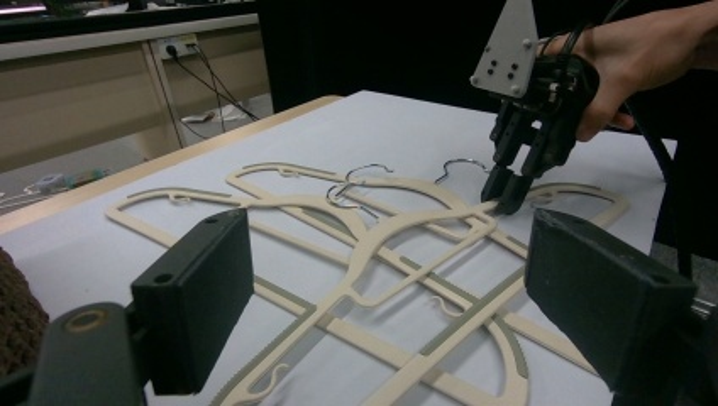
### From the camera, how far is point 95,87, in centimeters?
133.0 centimeters

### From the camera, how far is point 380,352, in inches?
9.1 inches

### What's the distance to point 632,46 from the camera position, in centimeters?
29.5 centimeters

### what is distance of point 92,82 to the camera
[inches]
51.9 inches

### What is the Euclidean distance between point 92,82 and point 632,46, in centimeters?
159.8 centimeters

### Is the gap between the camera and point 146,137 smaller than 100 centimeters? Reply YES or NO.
NO

